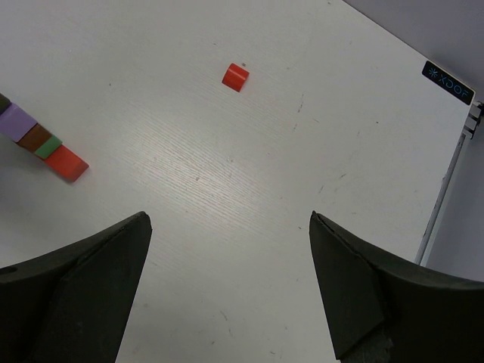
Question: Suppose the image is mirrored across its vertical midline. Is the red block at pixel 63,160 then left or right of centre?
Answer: Right

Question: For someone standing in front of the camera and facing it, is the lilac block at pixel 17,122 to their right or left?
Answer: Right

